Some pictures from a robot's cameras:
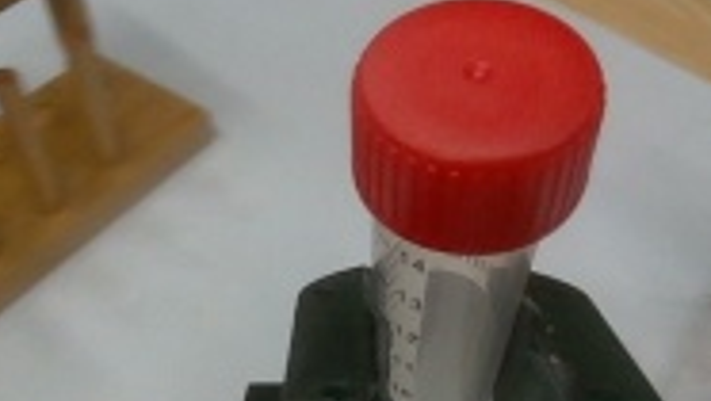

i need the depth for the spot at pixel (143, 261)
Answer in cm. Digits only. 30.3
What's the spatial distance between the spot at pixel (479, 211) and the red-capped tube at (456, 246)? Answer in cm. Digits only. 0.5
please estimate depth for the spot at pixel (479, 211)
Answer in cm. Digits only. 6.4
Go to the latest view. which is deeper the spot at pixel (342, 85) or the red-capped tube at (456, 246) spot at pixel (342, 85)
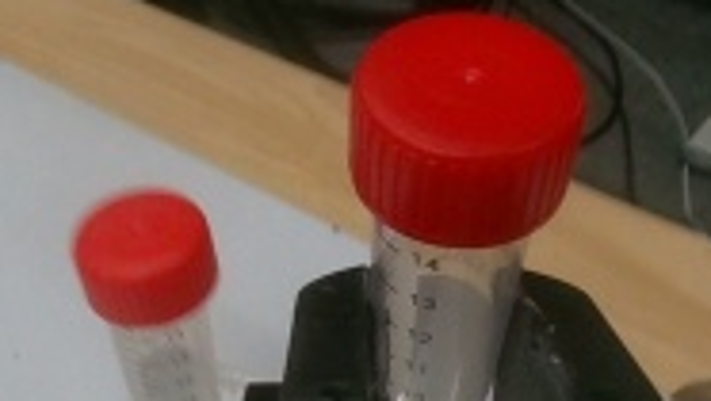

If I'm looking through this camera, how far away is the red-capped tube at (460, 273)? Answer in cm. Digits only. 7.9
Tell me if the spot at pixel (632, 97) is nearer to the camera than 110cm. no
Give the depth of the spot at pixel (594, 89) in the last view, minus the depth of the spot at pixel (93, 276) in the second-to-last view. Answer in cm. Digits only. 118.4
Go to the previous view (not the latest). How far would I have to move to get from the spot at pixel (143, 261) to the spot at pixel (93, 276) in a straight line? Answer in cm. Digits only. 1.8
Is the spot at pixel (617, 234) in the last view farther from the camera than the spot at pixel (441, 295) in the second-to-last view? yes
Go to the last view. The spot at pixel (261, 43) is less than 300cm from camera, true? yes
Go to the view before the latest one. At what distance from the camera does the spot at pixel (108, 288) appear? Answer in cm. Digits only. 29.3
